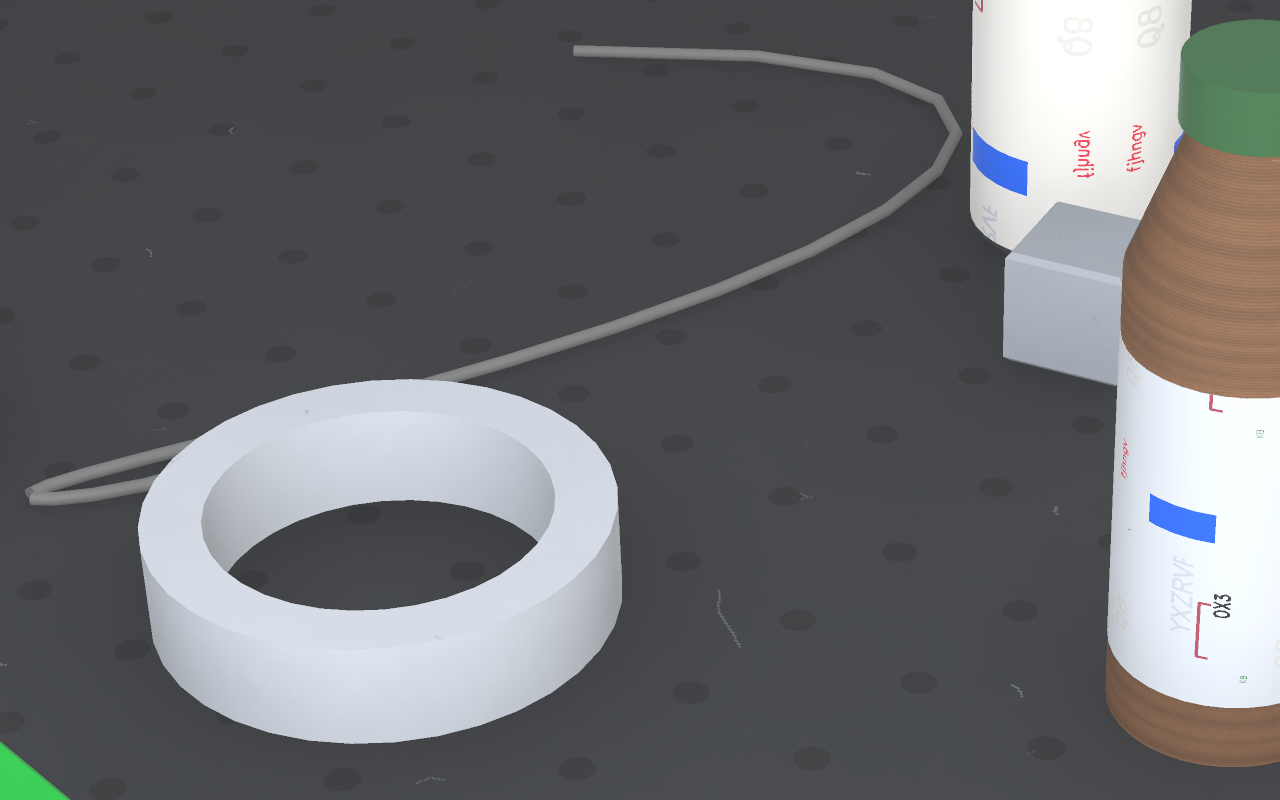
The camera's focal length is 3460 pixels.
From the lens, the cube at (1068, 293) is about 0.809 m away.
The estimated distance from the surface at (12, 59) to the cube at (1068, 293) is 0.338 m.
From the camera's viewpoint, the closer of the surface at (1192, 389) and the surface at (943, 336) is the surface at (1192, 389).
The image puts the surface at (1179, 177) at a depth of 0.645 m.
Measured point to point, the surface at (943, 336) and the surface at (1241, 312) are 0.202 m apart.
